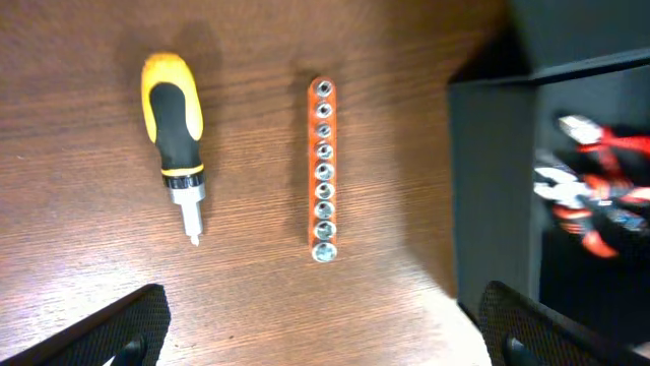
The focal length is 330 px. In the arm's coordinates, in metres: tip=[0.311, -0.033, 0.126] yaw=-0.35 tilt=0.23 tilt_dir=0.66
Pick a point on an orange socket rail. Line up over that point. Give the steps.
Orange socket rail: at (321, 92)
Going straight down, the gripper lands at: (299, 181)
Gap right in the image: about 0.013 m
Gap up in the image: about 0.060 m
Image right, in the arm's axes = (cos(yaw), sin(yaw)) = (cos(-0.35), sin(-0.35)) = (0.939, -0.343)
Image up, in the arm's axes = (-sin(yaw), cos(yaw)) = (0.343, 0.939)
Move = gap right * image right + gap up * image up = 0.013 * (0.939, -0.343) + 0.060 * (0.343, 0.939) = (0.033, 0.052) m
Target = tip + move = (0.311, -0.033) + (0.033, 0.052) = (0.344, 0.019) m
Distance to move = sqrt(0.033^2 + 0.052^2) = 0.062 m
Lined up before moving (within 0.02 m)? 0.062 >= 0.02, so no
